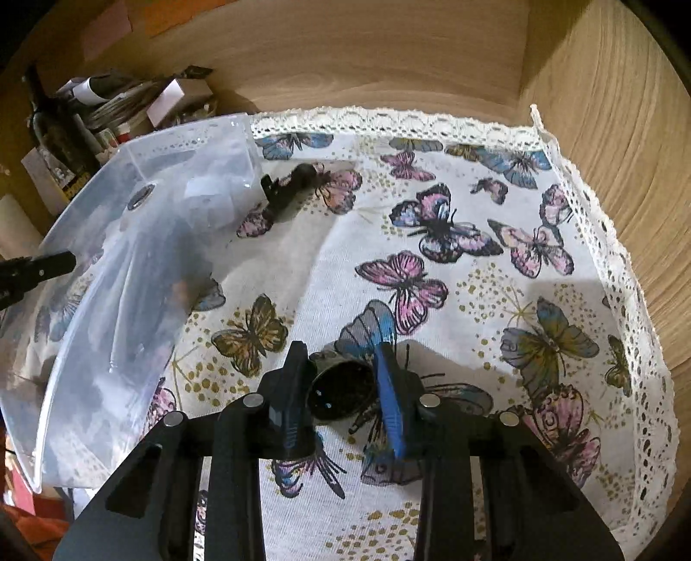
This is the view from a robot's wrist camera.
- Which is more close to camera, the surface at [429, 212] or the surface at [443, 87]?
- The surface at [429, 212] is closer.
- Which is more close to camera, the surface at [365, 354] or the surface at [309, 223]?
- The surface at [365, 354] is closer.
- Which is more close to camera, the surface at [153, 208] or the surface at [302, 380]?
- The surface at [302, 380] is closer.
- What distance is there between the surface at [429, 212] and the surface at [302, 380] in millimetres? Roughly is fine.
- Roughly 153 mm.
